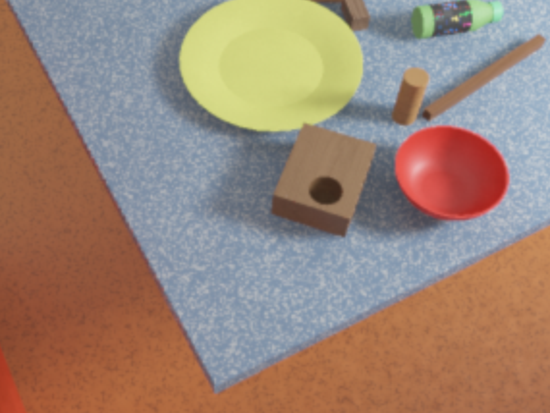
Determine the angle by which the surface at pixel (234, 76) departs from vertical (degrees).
90 degrees

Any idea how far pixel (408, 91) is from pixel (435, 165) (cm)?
10.5 cm

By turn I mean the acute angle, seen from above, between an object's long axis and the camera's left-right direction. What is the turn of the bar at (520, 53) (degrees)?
39 degrees

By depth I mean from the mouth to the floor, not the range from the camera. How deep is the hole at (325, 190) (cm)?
3.7 cm

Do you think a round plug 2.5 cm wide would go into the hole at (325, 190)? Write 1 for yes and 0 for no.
1

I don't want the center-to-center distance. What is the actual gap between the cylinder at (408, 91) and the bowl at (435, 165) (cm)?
4.2 cm

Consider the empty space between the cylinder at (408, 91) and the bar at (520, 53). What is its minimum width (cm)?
0.9 cm

